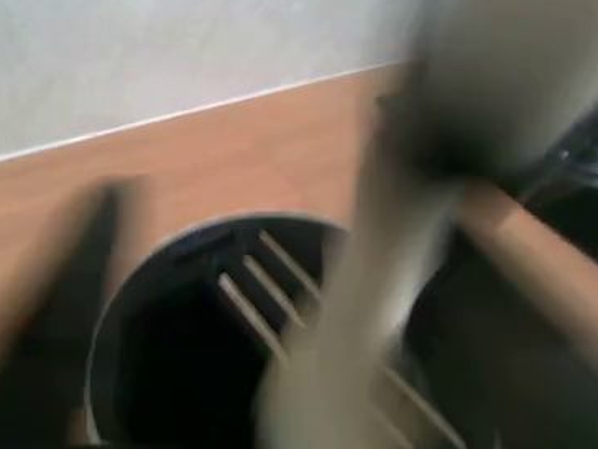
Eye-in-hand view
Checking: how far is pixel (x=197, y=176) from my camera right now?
53 centimetres
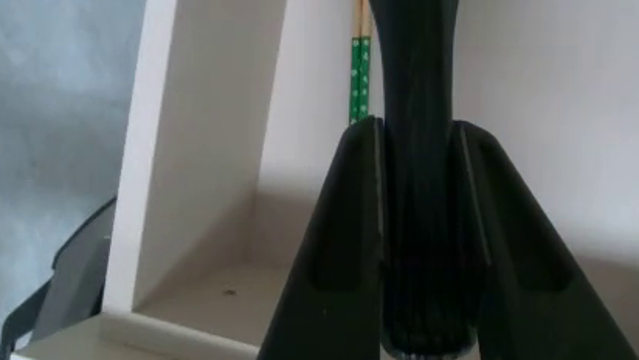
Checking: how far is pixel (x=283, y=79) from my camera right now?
40 centimetres
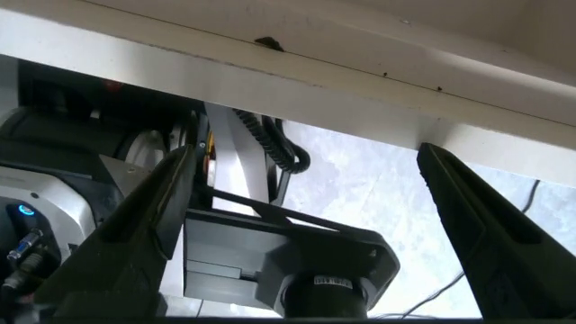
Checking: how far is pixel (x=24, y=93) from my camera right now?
44 centimetres
